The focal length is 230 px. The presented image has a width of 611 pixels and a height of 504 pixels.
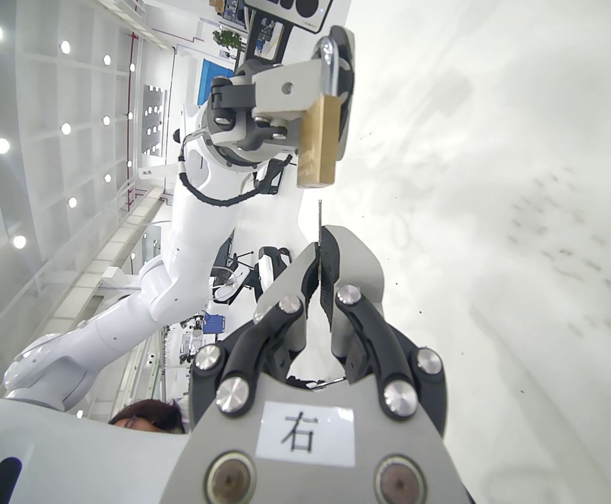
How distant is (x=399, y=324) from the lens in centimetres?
25.9

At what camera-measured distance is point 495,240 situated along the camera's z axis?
174 mm

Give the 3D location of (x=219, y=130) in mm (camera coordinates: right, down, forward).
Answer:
(-62, -73, 150)

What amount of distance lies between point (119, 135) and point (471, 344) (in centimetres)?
659.5

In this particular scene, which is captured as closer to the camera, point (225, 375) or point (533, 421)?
point (225, 375)

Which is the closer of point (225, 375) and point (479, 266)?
point (225, 375)

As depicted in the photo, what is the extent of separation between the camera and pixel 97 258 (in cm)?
431.1

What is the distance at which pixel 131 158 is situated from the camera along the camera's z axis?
16.432ft

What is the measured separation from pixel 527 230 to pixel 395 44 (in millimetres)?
302

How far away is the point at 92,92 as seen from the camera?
3.68 meters

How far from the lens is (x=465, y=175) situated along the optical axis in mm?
201

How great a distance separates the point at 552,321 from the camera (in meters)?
0.14

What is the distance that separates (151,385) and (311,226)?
215.25 inches

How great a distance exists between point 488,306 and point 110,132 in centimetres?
637.6

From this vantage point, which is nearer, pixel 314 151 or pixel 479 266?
pixel 314 151

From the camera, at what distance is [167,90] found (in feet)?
16.16

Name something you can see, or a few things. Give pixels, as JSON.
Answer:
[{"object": "thin key", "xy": [321, 214]}]

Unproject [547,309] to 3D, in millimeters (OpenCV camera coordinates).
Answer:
(149, 45, 140)
